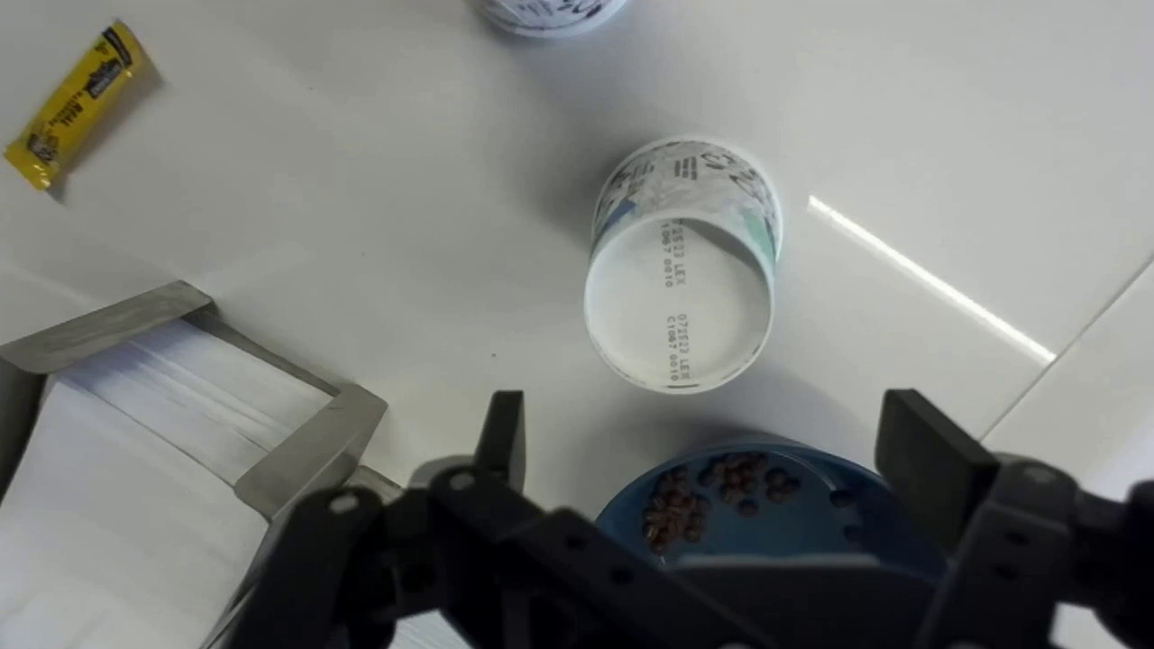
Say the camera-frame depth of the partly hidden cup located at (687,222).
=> roughly 21.3 centimeters
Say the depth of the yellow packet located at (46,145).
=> roughly 35.5 centimeters
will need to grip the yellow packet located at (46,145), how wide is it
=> roughly 2.7 centimeters
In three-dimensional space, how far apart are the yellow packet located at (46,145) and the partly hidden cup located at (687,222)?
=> roughly 35.7 centimeters
